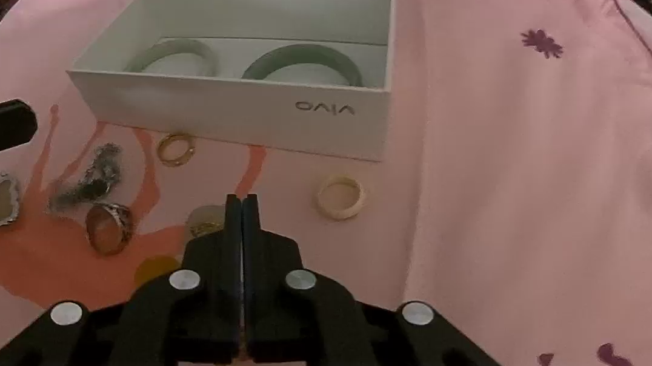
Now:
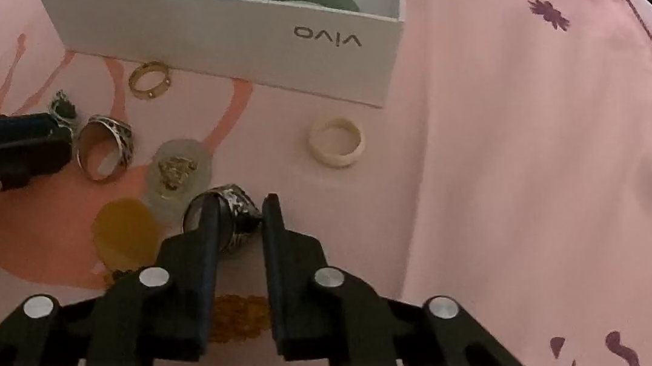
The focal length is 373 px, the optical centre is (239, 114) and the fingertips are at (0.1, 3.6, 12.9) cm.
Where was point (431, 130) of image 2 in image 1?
[426, 174]
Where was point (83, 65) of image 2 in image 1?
[115, 135]
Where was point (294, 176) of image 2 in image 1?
[304, 231]
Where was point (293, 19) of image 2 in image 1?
[294, 95]
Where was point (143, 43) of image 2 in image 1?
[168, 117]
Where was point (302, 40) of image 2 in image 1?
[303, 112]
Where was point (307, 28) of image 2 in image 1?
[306, 102]
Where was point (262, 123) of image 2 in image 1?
[275, 184]
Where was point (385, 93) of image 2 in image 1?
[381, 149]
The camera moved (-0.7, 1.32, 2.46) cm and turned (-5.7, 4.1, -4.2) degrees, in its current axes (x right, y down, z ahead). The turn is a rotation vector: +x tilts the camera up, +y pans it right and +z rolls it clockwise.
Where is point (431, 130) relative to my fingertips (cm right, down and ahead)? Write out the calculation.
Match in image 1: (426, 174)
Lens distortion: noticeable, but triangulation still works here
With the camera's turn undone = (426, 174) rotated by (5.7, -4.1, 4.2) degrees = (388, 147)
Parallax in x = 388 - 431 = -43 px
Pixels from centre = 388 - 239 = 149 px
Depth = (focal length × move right - pixels from centre × move ahead) / parallax = (373 × (-0.7) - 149 × 2.46) / (-43) = (-261.1 - 366.54) / (-43) = -627.64 / (-43) = 14.6 cm
Right of the camera ≈ 8.3 cm
Down from the camera ≈ 0.7 cm
From the fingertips = (right, down, depth) - fingertips = (8.3, 0.7, 14.6) - (0.1, 3.6, 12.9) = (8.2, -2.9, 1.7) cm
Between the fingers? no
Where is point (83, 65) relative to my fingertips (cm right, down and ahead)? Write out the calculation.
Match in image 1: (115, 135)
Lens distortion: too large to triangulate
Depth ≈ 20.1 cm
Right of the camera ≈ -9.0 cm
Down from the camera ≈ -2.8 cm
From the fingertips = (right, down, depth) - fingertips = (-9.0, -2.8, 20.1) - (0.1, 3.6, 12.9) = (-9.1, -6.4, 7.2) cm
Between the fingers? no
